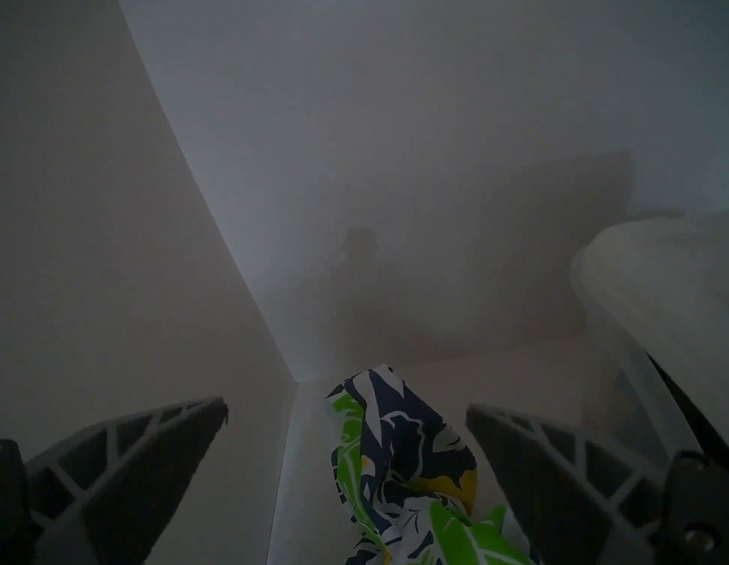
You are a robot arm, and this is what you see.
Please report the distance between the lens and the surface at (72, 67). In mm, please. Answer in JSON.
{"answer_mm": 227}

Please report the distance between the lens and the surface at (273, 302). In mm, please. Answer in JSON.
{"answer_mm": 490}

Please report the distance between the lens and the surface at (269, 468). In mm, please. Answer in JSON.
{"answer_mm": 424}

Please report the distance between the lens and the surface at (297, 245). In mm, please. Answer in JSON.
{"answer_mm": 442}

Please report the distance between the lens and the surface at (36, 187). In mm, please. Answer in JSON.
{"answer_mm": 189}

Please report the distance between the lens and the surface at (300, 78). In mm, please. Answer in JSON.
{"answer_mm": 342}

How distant is the surface at (36, 187) from the surface at (300, 78)? In mm, please. Answer in JSON.
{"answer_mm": 247}

